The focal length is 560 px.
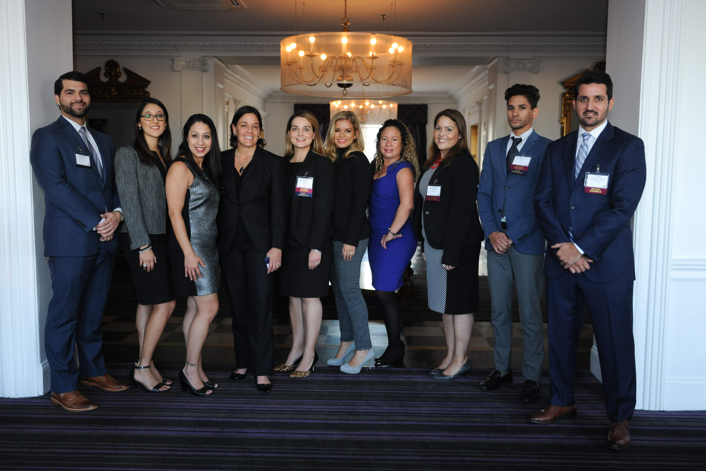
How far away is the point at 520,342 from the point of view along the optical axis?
14.3 ft

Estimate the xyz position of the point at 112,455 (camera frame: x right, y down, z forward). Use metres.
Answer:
(-1.06, 0.97, 2.44)

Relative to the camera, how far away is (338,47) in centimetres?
612

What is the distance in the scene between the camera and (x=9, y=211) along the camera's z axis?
3020mm

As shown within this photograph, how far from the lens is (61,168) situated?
289 centimetres

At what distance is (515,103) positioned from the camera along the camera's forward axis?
3.10 meters

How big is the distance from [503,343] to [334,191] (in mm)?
1356

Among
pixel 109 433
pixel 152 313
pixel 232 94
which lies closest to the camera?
pixel 109 433

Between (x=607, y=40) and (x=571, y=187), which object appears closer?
(x=571, y=187)

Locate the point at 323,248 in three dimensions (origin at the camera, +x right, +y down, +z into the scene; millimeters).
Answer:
(-175, 75, 3269)

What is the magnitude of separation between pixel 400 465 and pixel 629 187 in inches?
62.9

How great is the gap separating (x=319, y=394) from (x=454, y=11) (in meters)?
5.70

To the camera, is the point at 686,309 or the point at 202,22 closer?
the point at 686,309

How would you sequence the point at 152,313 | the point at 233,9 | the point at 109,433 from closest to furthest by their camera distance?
the point at 109,433 < the point at 152,313 < the point at 233,9

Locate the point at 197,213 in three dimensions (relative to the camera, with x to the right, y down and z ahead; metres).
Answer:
(-0.84, -0.12, 2.99)

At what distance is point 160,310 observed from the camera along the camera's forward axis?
3.13m

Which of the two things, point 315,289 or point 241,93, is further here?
point 241,93

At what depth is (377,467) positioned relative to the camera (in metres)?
2.36

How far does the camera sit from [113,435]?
2.63 m

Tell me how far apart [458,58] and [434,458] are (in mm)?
7553

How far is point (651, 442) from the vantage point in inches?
103

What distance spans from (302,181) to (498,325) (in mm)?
1432

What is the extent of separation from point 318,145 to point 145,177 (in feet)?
3.26
